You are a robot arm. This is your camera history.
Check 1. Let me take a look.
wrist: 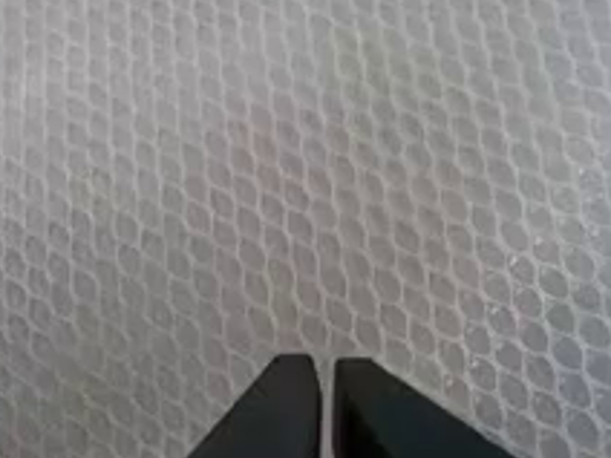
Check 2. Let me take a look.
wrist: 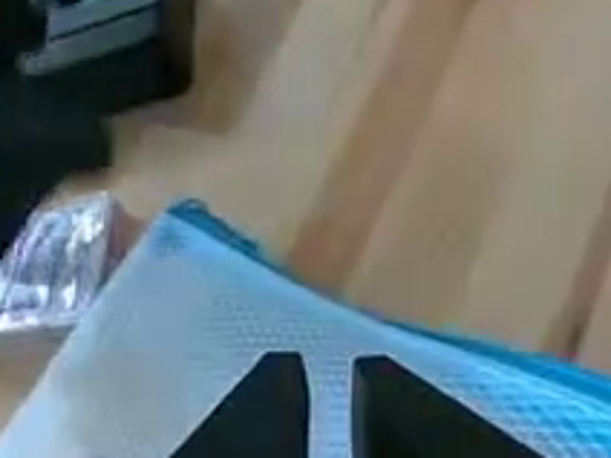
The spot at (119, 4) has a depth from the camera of 445 mm.
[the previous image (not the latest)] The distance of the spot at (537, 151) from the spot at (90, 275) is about 66 mm.
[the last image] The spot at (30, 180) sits 269 mm from the camera.
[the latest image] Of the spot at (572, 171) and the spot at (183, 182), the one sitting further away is the spot at (183, 182).
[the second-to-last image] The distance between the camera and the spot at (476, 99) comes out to 134 mm.
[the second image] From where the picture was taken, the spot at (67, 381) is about 366 mm away.
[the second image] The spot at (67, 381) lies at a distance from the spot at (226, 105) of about 150 mm.
